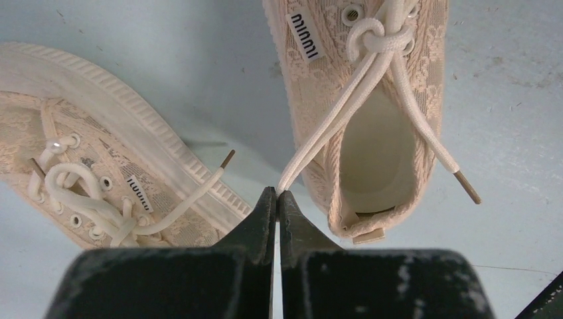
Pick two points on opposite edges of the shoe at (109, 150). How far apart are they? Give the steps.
True size ≈ 9.9 cm
Edge pixels: (59, 227), (143, 99)
Size in the image = √((143 − 59)² + (227 − 99)²) = 153 px
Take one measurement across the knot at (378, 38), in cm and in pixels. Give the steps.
True size ≈ 1.2 cm
Edge pixels: (373, 18), (382, 51)
Size in the image = √((382 − 373)² + (51 − 18)²) = 34 px
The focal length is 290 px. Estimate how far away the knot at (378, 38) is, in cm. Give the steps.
Depth = focal length × true size / size in the image = 290 × 1.2 / 34 = 10.2 cm
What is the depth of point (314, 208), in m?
0.227
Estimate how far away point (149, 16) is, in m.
0.187
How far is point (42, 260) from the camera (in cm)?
27.4
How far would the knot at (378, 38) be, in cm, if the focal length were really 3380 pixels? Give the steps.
Depth = focal length × true size / size in the image = 3380 × 1.2 / 34 = 119.3 cm
